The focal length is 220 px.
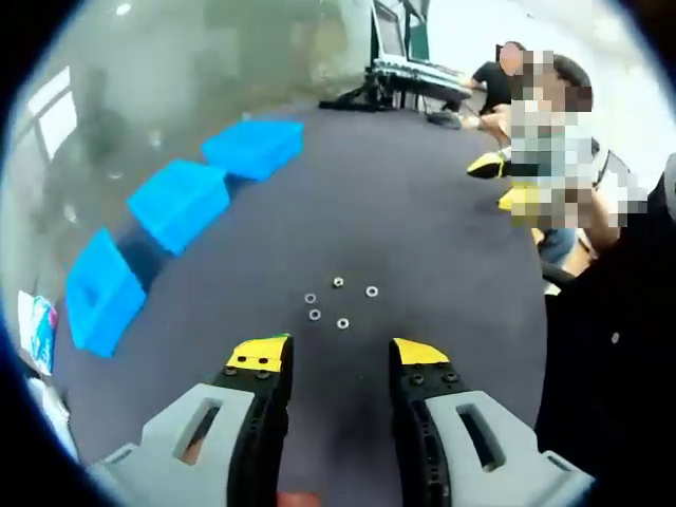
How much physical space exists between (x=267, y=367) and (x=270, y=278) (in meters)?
0.139

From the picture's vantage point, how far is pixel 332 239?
0.776 feet

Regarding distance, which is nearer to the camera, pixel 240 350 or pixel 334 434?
pixel 240 350

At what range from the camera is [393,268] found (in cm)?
21.1

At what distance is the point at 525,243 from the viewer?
23.2 centimetres

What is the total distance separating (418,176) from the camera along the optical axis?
0.321 m

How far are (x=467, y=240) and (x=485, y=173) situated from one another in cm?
8.9

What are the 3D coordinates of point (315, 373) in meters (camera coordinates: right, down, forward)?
(-0.023, 0.097, 0.148)

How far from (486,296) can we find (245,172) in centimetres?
36.5

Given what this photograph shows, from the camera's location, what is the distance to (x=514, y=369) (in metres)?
0.134

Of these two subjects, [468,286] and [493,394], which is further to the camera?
[468,286]

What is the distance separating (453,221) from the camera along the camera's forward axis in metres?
0.256

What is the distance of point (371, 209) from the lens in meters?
0.268

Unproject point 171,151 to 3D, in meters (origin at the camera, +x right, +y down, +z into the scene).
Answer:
(-0.403, -0.214, 0.368)

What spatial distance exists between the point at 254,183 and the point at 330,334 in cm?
25.4

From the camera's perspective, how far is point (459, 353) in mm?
153

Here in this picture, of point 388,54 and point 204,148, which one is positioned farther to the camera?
point 388,54

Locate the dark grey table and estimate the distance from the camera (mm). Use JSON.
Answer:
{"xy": [423, 211], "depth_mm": 266}
